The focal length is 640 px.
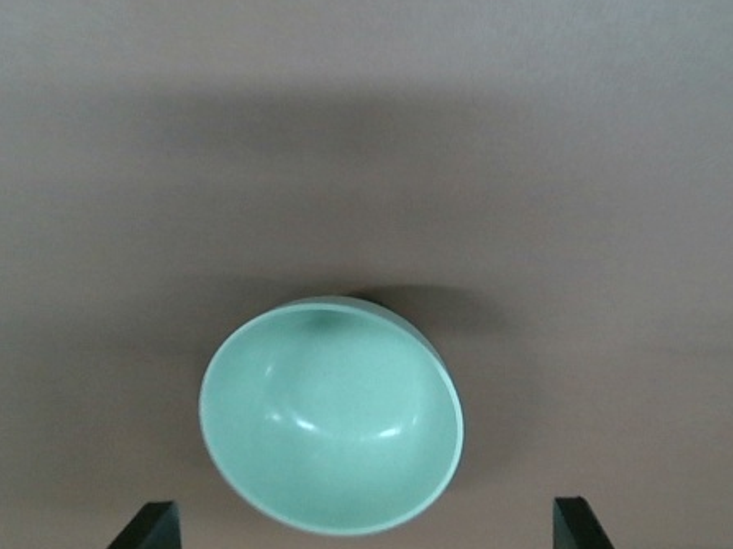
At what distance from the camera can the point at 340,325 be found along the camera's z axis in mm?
353

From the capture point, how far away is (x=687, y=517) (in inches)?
14.47

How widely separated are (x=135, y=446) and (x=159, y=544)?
29.4 centimetres

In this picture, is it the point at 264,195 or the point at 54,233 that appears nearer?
the point at 264,195

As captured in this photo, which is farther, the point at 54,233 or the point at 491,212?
the point at 54,233

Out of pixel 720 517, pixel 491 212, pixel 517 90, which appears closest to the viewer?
pixel 517 90

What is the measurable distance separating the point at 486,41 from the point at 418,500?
0.234 metres

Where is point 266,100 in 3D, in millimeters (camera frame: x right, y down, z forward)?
(-50, -88, 327)

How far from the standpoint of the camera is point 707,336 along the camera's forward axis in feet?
1.081

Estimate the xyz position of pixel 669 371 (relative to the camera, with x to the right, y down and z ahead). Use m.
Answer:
(0.168, 0.054, 0.339)

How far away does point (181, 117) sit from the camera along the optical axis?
337 millimetres

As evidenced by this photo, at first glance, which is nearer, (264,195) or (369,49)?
(369,49)

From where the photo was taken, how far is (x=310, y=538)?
1.367 feet

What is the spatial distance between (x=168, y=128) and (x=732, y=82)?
282 mm

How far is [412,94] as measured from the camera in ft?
1.031

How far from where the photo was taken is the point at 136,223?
14.21 inches

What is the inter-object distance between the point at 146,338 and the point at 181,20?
7.09 inches

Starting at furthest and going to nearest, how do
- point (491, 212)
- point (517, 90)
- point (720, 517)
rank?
1. point (720, 517)
2. point (491, 212)
3. point (517, 90)

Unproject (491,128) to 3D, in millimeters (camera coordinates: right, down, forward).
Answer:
(62, -73, 313)

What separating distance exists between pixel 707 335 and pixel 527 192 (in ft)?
0.415

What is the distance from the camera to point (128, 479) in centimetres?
42.2

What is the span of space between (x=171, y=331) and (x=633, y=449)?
0.916 feet

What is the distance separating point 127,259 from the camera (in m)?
0.369
